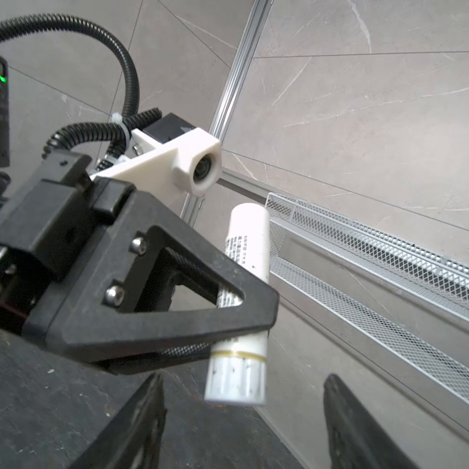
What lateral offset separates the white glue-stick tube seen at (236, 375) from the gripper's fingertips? Left 0.002 meters.
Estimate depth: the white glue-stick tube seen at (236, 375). 0.102 meters.
